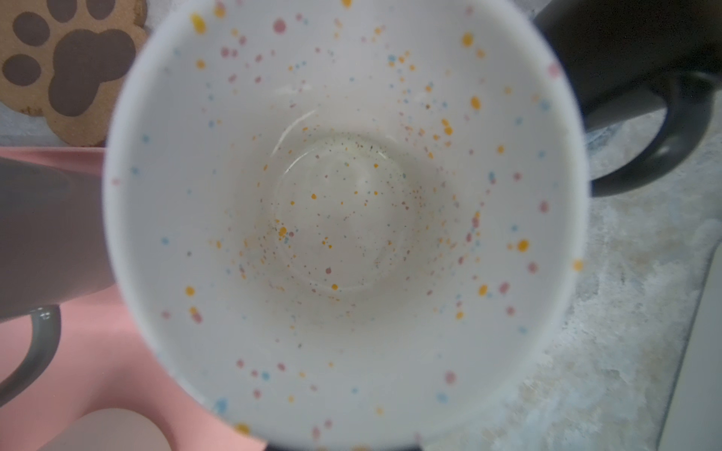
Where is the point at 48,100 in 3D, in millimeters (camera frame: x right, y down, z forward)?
(-200, -80, 172)

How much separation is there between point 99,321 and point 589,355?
35.9 centimetres

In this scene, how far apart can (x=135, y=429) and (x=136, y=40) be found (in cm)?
24.4

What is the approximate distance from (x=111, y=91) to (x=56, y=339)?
151 millimetres

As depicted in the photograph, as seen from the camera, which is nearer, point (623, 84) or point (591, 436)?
point (623, 84)

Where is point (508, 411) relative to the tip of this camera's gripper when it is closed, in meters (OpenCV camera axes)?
(0.127, 0.080, 0.095)

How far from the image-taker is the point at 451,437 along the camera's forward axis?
0.189m

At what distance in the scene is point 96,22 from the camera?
171 millimetres

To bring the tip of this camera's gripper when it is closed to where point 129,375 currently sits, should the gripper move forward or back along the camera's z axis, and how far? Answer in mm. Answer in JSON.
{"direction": "forward", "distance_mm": 88}

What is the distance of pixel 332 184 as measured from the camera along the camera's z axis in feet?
0.441

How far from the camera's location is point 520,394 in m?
0.189

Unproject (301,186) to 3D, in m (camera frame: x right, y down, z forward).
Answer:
(-0.021, -0.019, 0.134)

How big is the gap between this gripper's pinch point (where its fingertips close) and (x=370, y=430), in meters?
0.043

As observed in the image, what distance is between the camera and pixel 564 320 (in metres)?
0.188

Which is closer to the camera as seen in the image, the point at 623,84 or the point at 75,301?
the point at 623,84

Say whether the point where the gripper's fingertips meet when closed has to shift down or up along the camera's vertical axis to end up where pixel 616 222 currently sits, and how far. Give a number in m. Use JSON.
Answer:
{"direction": "up", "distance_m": 0.053}

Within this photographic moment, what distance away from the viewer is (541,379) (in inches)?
7.45

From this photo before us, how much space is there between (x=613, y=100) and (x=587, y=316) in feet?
0.475

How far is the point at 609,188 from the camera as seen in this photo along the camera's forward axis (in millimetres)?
120

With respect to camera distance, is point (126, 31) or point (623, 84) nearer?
point (623, 84)

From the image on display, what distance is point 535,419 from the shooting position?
19.0 cm

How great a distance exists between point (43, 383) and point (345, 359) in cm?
25.2

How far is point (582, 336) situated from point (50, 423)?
395mm

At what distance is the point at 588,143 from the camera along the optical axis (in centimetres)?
18.0

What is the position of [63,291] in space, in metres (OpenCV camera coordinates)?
(-0.150, 0.033, 0.137)
